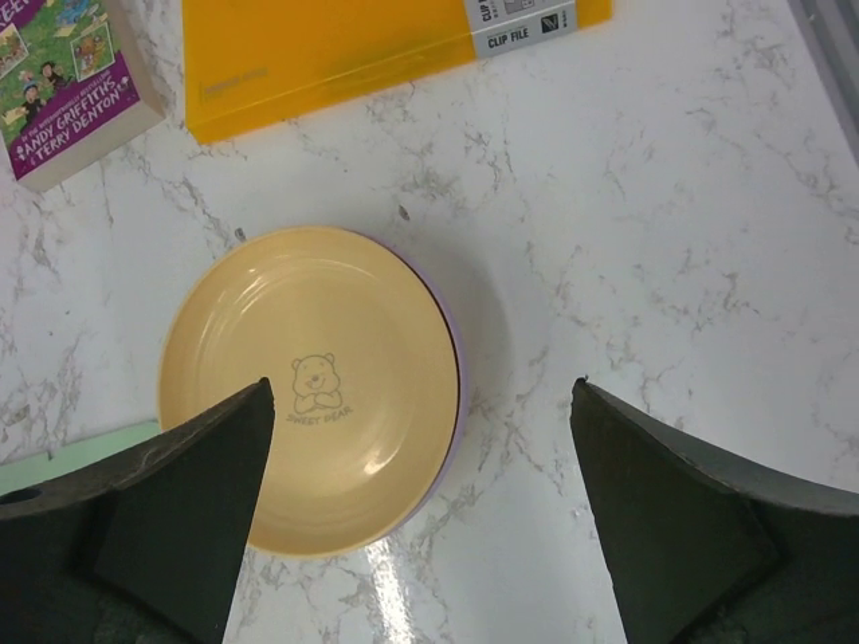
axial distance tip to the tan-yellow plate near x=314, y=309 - 15.8 centimetres
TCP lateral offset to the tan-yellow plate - left 7.3 centimetres
